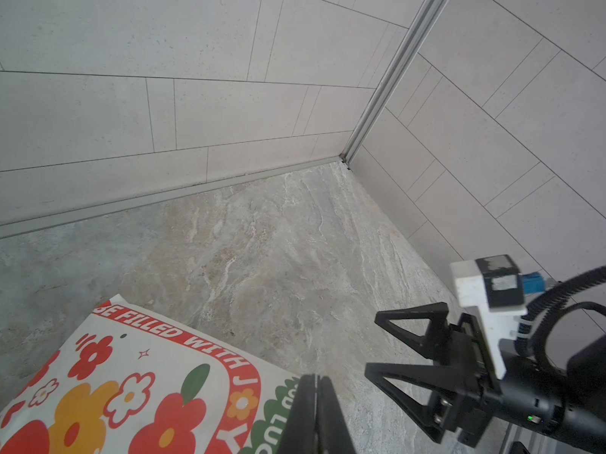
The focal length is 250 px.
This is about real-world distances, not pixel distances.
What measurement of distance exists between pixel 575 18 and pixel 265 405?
0.709 meters

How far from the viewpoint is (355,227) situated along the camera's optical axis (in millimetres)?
647

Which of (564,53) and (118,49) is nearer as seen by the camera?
(118,49)

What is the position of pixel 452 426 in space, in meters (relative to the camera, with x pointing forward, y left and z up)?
(0.209, -0.133, -0.164)

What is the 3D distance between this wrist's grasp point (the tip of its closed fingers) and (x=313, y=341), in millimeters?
372

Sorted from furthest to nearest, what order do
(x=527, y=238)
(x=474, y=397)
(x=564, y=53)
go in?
(x=527, y=238) → (x=564, y=53) → (x=474, y=397)

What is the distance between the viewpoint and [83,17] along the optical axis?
11.61 inches

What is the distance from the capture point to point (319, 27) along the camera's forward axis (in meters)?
0.465

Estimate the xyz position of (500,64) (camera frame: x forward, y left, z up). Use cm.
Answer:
(51.6, -40.0, 30.6)

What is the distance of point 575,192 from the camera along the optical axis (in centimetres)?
47.9

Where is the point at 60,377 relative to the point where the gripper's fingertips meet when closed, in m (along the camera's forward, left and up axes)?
(0.096, 0.181, -0.047)

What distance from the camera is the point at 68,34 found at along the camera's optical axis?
0.976 ft

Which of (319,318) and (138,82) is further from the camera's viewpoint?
(319,318)

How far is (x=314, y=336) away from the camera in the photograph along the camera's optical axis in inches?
17.43

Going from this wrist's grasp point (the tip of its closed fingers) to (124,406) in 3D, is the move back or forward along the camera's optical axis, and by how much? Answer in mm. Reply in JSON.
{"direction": "forward", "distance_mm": 75}

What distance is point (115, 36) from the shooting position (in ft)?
1.050

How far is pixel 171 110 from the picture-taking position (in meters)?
0.420

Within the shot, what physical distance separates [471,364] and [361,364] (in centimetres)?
26.3

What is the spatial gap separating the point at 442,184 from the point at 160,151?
25.39 inches

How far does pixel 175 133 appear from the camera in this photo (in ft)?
1.483

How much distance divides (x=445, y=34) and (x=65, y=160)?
749 millimetres

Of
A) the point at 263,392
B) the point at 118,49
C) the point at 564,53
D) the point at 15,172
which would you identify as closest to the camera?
the point at 263,392

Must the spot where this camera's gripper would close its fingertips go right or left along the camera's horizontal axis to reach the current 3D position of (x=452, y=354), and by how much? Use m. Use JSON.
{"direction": "right", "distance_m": 0.140}

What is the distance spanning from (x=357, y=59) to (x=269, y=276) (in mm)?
481

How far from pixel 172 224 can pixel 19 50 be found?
256mm

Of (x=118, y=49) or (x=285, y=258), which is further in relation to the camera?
(x=285, y=258)

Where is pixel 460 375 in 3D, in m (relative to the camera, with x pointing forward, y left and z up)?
(0.211, -0.140, -0.122)
